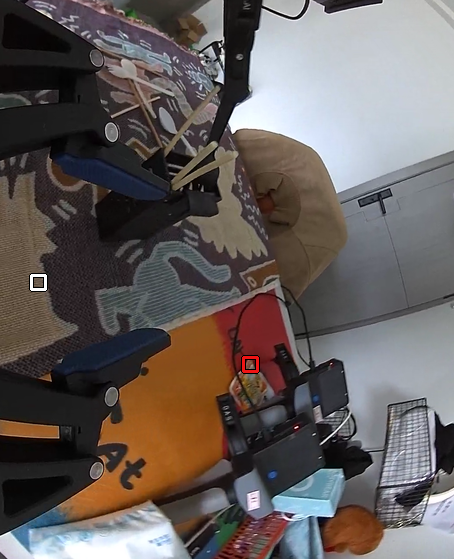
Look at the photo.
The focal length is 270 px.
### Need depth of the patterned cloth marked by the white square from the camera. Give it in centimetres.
20.6

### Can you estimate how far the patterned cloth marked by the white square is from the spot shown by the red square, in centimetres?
34.4

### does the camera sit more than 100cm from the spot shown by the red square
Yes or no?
no

